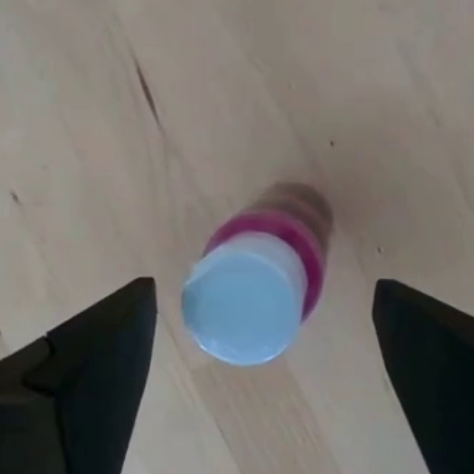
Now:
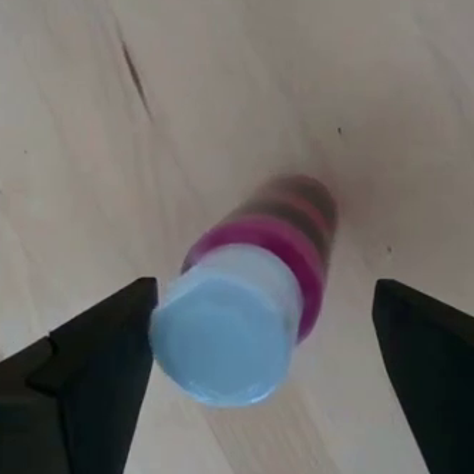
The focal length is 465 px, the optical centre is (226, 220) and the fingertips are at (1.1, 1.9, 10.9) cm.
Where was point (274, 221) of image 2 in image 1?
[281, 214]
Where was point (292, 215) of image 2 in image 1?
[296, 212]
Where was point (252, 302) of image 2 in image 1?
[269, 274]
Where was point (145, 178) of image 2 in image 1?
[156, 187]
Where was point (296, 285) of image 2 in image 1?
[303, 270]
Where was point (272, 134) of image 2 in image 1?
[272, 146]
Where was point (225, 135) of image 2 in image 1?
[230, 148]
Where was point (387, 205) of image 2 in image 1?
[377, 210]
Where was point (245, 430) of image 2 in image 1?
[246, 424]
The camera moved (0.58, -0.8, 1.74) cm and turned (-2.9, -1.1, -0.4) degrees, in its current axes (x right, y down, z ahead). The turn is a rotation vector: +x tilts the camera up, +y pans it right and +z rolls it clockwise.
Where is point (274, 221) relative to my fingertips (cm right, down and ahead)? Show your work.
Same point in image 1: (281, 214)
Lens distortion: small
Corrected for the turn = (281, 214) rotated by (2.9, 1.1, 0.4) degrees = (290, 191)
Shift in y = 191 - 221 = -30 px
Pixels from centre = 191 - 220 = -29 px
Depth = (focal length * move down - pixels from centre * move ahead) / shift = (465 * (-0.8) - (-29) * 1.74) / (-30) = (-372 - (-50.46)) / (-30) = -321.54 / (-30) = 10.7 cm
Right of the camera = (x - centre x) * depth / focal length = (274 - 226) * 10.7 / 465 = 1.1 cm
Down from the camera = (y - centre y) * depth / focal length = (221 - 220) * 10.7 / 465 = 0.0 cm
Offset = (right, down, depth) - fingertips = (1.1, 0.0, 10.7) - (1.1, 1.9, 10.9) = (0.0, -1.9, -0.2) cm
Between the fingers? maybe
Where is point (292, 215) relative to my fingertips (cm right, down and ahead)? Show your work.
Same point in image 1: (296, 212)
Lens distortion: small
Corrected for the turn = (296, 212) rotated by (2.9, 1.1, 0.4) degrees = (305, 189)
Shift in y = 189 - 215 = -26 px
Pixels from centre = 189 - 220 = -31 px
Depth = (focal length * move down - pixels from centre * move ahead) / shift = (465 * (-0.8) - (-31) * 1.74) / (-26) = (-372 - (-53.94)) / (-26) = -318.06 / (-26) = 12.2 cm
Right of the camera = (x - centre x) * depth / focal length = (292 - 226) * 12.2 / 465 = 1.7 cm
Down from the camera = (y - centre y) * depth / focal length = (215 - 220) * 12.2 / 465 = -0.1 cm
Offset = (right, down, depth) - fingertips = (1.7, -0.1, 12.2) - (1.1, 1.9, 10.9) = (0.6, -2.0, 1.3) cm
Between the fingers? no
